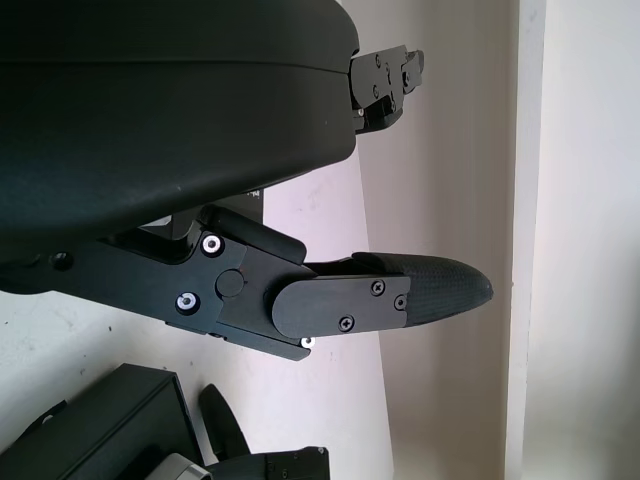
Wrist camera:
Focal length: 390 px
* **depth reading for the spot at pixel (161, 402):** 0.147 m
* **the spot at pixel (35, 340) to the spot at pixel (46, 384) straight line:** 0.017 m
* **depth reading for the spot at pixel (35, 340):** 0.138 m
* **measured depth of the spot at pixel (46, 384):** 0.141 m
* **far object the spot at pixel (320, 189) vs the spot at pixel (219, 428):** the spot at pixel (320, 189)
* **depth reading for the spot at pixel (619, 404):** 0.504 m
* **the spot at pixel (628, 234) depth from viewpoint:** 0.439 m
